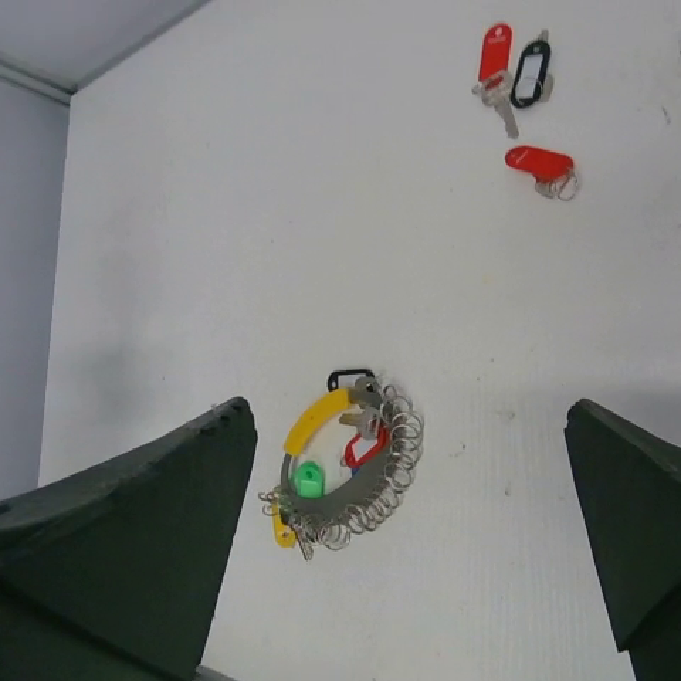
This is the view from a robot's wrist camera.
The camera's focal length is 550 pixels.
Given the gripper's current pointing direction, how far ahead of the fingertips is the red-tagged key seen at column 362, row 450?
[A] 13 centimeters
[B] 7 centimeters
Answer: [A] 13 centimeters
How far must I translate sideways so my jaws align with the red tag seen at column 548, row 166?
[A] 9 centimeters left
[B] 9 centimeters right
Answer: [B] 9 centimeters right
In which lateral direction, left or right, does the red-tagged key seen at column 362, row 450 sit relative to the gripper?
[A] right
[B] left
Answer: [B] left
